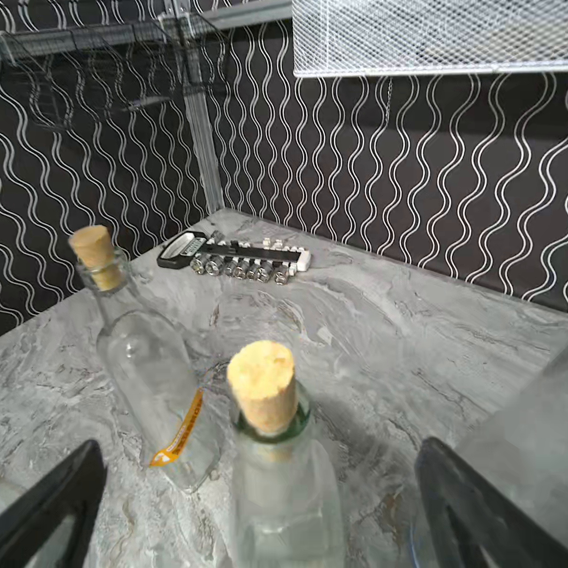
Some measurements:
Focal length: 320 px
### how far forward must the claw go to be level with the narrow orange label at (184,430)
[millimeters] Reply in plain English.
The along-axis distance from the fingertips to the narrow orange label at (184,430) works out to 137 millimeters.

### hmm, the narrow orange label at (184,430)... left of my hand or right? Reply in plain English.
Aligning the TCP with the narrow orange label at (184,430) requires a shift to the left.

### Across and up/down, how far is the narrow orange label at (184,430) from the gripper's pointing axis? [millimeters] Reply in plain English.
In gripper coordinates, pointing the fingers straight at the narrow orange label at (184,430) calls for a shift of 74 millimeters to the left and 156 millimeters down.

